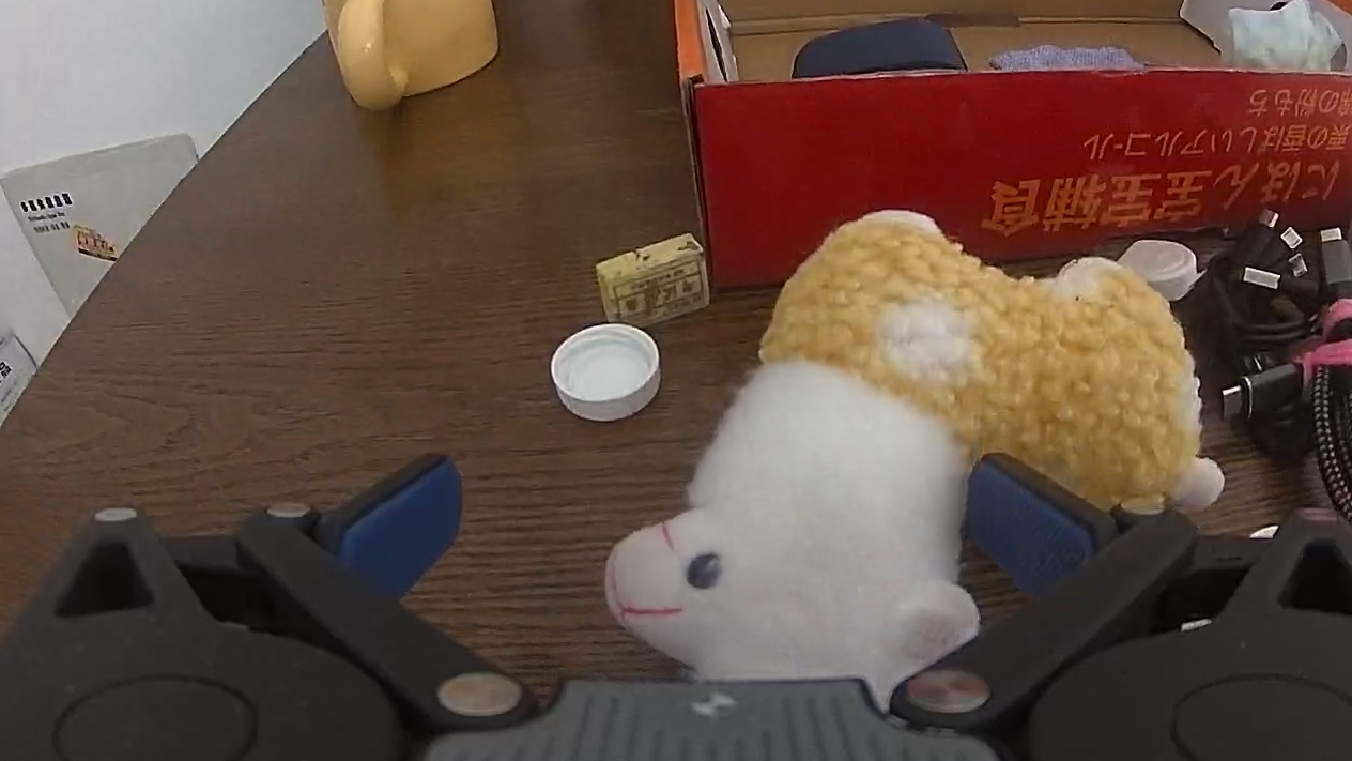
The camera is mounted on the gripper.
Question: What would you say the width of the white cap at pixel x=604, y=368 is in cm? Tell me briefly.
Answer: Around 3.0 centimeters across.

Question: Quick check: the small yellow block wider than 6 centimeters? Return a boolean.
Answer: False

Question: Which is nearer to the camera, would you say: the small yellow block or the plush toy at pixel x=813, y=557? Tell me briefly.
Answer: Closer: the plush toy

